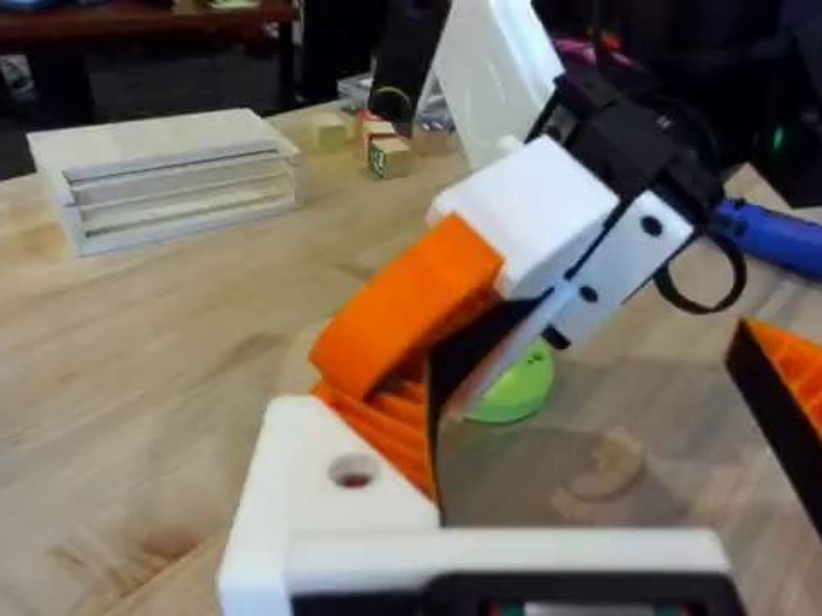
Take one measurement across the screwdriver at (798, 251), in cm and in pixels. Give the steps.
Physical size ≈ 4.5 cm
Opposite edges: (791, 270), (809, 222)
Size in the image = √((809 − 791)² + (270 − 222)²) = 51 px
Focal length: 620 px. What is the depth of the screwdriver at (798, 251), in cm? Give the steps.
Depth = focal length × physical size / size in the image = 620 × 4.5 / 51 = 54.7 cm
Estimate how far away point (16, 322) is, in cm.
39.8
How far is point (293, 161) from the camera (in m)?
0.523
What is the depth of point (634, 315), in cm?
49.1
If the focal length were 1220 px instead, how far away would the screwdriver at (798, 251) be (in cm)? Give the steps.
Depth = focal length × physical size / size in the image = 1220 × 4.5 / 51 = 107.6 cm
